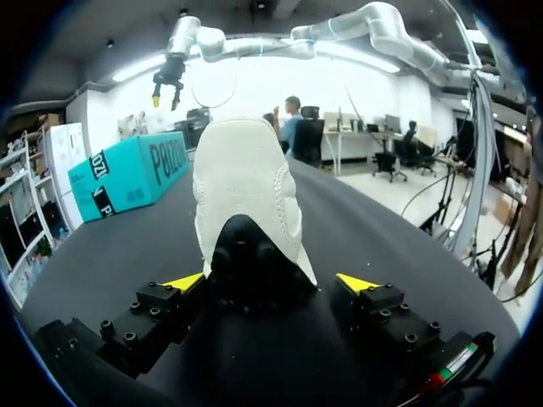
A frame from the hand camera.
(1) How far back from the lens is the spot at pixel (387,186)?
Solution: I'd say 232.0cm.
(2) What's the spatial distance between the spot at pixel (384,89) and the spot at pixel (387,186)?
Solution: ~285.2cm
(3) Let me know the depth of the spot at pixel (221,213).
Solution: 10.3cm from the camera.
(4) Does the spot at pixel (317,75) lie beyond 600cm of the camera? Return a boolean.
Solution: False
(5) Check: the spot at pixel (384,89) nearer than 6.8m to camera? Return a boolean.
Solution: True
